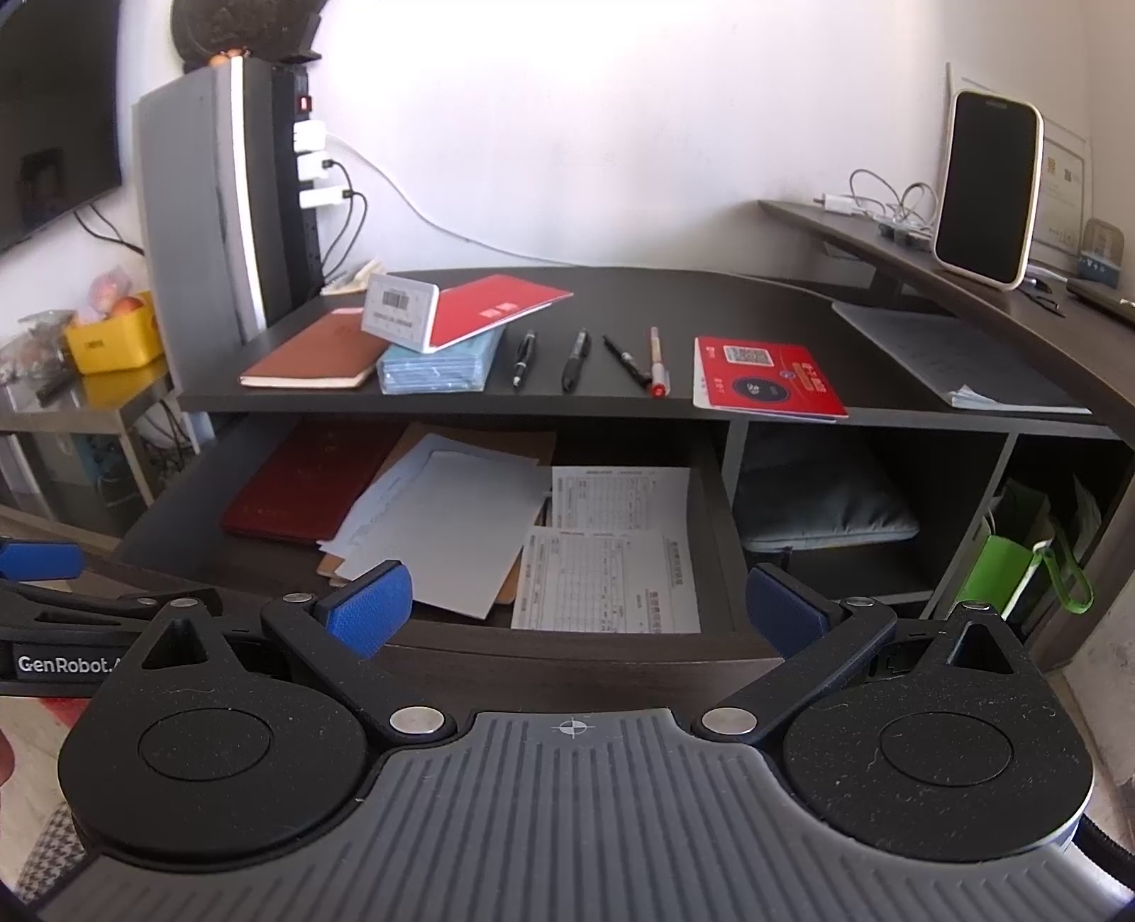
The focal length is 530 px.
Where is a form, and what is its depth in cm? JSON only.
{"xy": [581, 581], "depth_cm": 49.9}
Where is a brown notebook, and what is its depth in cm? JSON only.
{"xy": [333, 353], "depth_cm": 50.8}
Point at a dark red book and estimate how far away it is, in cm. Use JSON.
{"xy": [313, 478], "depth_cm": 56.2}
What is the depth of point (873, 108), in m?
0.65
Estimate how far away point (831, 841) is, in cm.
3.8
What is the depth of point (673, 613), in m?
0.47
